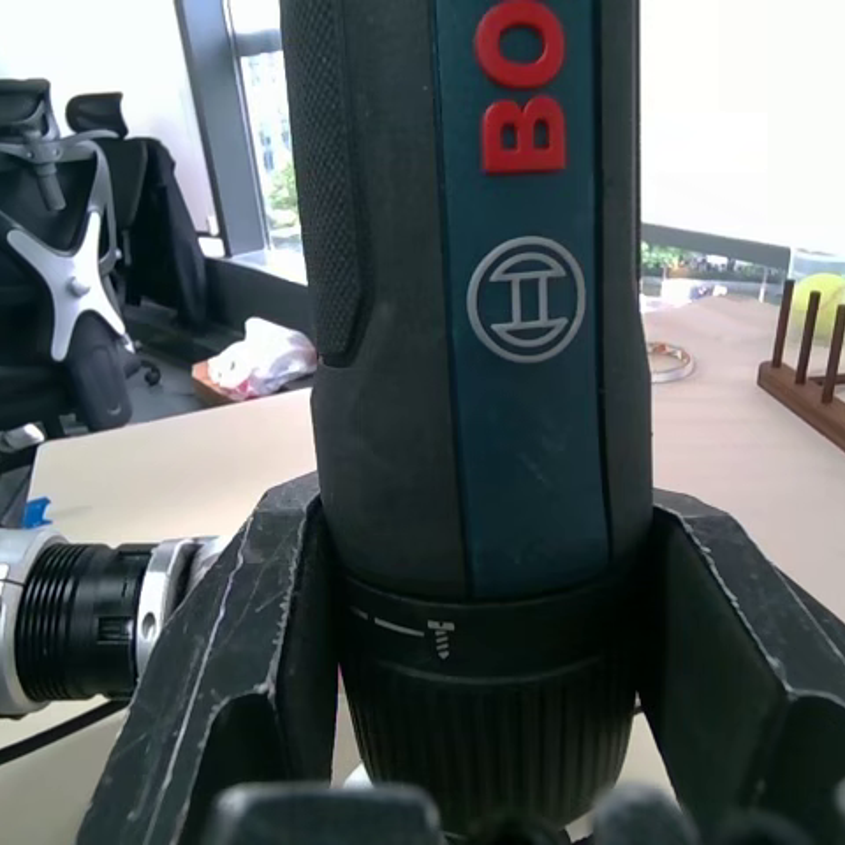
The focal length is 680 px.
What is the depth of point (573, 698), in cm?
7.5
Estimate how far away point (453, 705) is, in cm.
7.3
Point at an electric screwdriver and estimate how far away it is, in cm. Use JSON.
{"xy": [467, 127], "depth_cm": 6.1}
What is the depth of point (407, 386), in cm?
6.6
